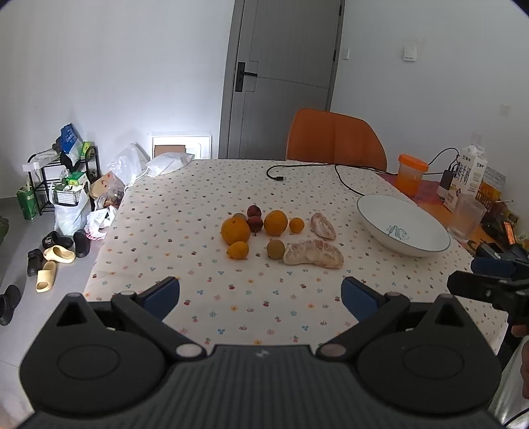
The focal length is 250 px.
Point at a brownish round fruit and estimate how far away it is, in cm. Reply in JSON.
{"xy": [275, 248], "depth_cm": 33.1}
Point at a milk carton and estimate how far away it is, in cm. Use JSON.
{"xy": [469, 177], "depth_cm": 52.0}
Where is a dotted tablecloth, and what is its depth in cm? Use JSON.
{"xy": [185, 211], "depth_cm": 41.6}
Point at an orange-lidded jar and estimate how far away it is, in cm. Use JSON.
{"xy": [410, 174], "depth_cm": 62.6}
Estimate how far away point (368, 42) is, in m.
1.248
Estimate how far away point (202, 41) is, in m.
1.379
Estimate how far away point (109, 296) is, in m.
0.234
